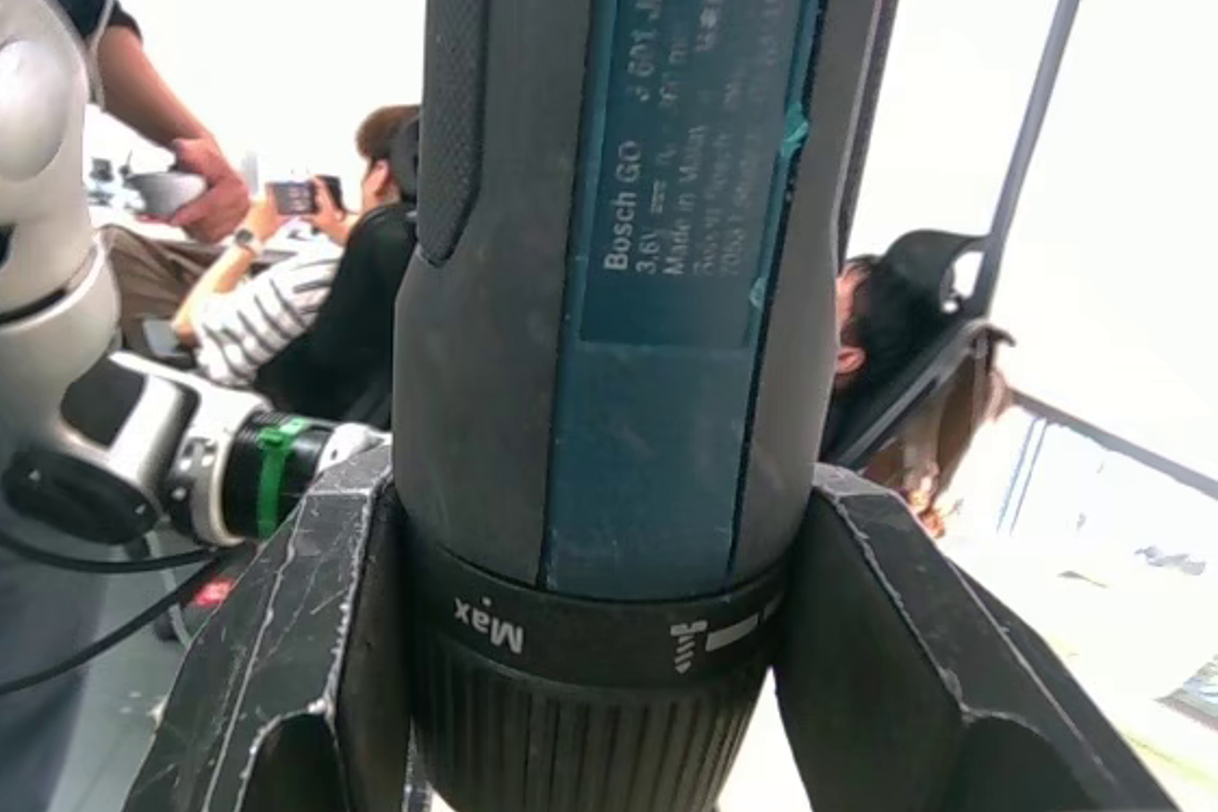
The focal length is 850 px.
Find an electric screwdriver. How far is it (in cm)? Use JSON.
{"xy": [613, 381], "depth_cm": 6.3}
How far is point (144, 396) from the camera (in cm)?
35.3
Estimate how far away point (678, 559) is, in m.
0.069
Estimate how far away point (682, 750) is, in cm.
8.0
